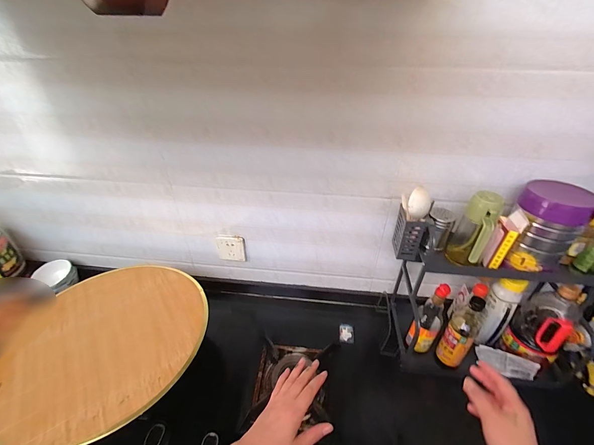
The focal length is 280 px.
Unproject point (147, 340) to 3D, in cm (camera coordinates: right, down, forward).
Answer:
(-33.6, 26.5, 63.4)

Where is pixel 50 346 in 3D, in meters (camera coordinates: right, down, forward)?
(-0.542, 0.272, 0.618)

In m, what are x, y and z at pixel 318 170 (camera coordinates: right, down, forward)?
(0.053, -0.130, 0.703)

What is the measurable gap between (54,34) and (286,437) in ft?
4.09

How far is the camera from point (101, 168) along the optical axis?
81.2 centimetres

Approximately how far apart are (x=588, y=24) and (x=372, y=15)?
37.1 centimetres

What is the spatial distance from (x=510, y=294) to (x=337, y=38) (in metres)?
0.73

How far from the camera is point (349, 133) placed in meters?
0.65

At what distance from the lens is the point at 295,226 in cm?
80.7

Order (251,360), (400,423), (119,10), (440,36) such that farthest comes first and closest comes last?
(251,360), (400,423), (440,36), (119,10)

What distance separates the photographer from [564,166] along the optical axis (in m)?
0.64

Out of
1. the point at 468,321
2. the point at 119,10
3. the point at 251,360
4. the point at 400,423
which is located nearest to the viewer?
the point at 119,10

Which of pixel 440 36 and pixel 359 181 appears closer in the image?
pixel 440 36

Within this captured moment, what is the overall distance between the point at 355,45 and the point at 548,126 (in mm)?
440

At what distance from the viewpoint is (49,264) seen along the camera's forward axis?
928mm

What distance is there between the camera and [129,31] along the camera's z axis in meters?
0.56

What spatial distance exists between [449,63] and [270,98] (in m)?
0.37

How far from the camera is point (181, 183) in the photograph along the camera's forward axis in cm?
78.0

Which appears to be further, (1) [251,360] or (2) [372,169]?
(1) [251,360]

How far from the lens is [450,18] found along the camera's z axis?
0.51 metres

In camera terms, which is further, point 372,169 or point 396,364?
point 396,364

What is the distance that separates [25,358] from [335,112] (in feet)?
2.83

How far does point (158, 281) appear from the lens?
780 millimetres
